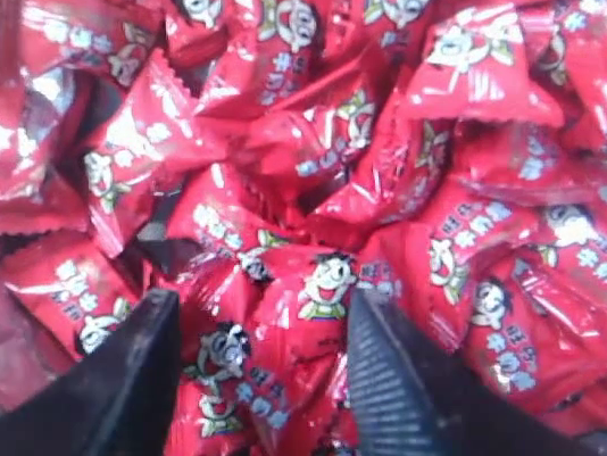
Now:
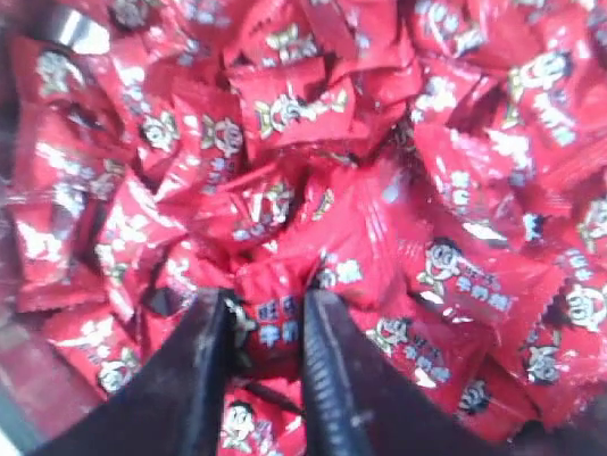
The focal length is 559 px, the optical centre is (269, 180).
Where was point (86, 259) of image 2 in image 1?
[68, 171]
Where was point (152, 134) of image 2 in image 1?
[193, 0]
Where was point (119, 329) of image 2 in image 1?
[113, 273]
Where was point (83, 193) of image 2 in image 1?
[75, 76]
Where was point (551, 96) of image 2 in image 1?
out of view
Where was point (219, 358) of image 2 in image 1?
on the gripper
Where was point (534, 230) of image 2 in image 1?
out of view
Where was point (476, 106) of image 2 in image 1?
out of view
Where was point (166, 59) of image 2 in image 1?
out of view
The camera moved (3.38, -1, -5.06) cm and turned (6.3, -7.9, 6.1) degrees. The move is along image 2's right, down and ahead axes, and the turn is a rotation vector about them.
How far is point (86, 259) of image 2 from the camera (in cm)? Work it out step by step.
In image 1: (68, 171)
Lens distortion: small
Corrected for the turn = (68, 171) rotated by (-6.3, 7.9, -6.1) degrees = (154, 249)
Disparity in x = 154 − 86 = 68 px
Pixels from centre = 154 − 269 = -115 px
Depth = (focal length × move right − pixels from centre × move ahead) ÷ disparity = (559 × 3.38 − (-115) × (-5.06)) ÷ 68 = (1889.42 − 581.9) ÷ 68 = 1307.52 ÷ 68 = 19.2 cm
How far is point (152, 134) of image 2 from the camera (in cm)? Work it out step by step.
In image 1: (193, 0)
Lens distortion: small
Corrected for the turn = (193, 0) rotated by (-6.3, 7.9, -6.1) degrees = (257, 72)
Disparity in x = 257 − 152 = 105 px
Pixels from centre = 257 − 269 = -12 px
Depth = (focal length × move right − pixels from centre × move ahead) ÷ disparity = (559 × 3.38 − (-12) × (-5.06)) ÷ 105 = (1889.42 − 60.72) ÷ 105 = 1828.7 ÷ 105 = 17.4 cm
